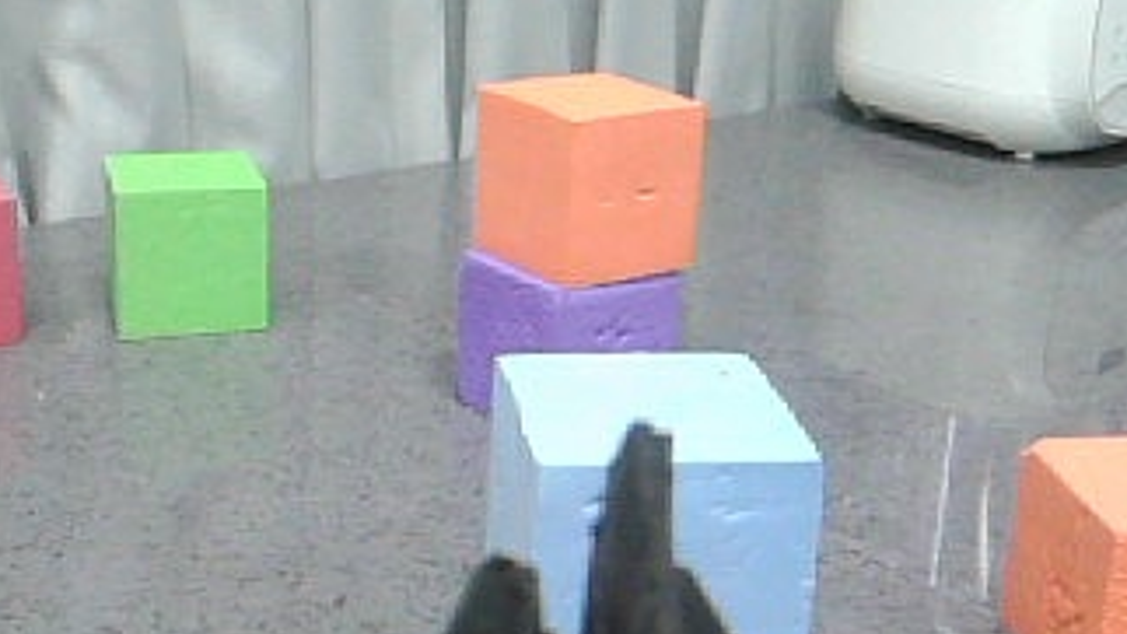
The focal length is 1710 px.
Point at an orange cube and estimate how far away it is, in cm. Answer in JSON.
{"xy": [586, 162], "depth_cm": 58.9}
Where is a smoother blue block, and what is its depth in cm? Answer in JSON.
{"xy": [750, 471], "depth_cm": 33.5}
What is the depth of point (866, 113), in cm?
116.3
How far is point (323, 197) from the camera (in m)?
0.904
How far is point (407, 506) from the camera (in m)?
0.570
